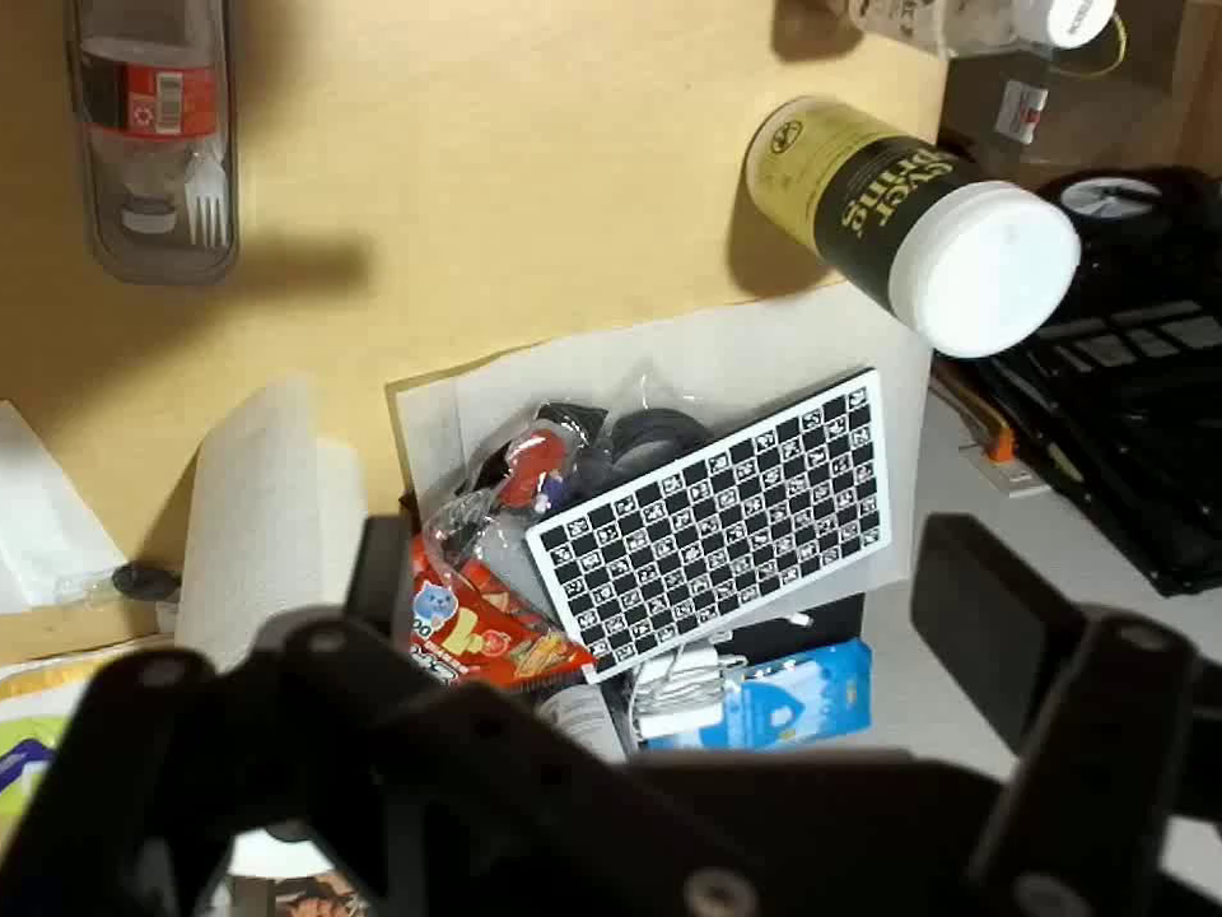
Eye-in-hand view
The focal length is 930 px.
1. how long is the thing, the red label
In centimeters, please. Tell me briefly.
Around 4.6 centimetres long.
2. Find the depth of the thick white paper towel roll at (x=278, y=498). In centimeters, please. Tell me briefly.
58.4 centimetres or so.
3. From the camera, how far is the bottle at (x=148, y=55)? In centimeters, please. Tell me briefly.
45.4 centimetres from the camera.
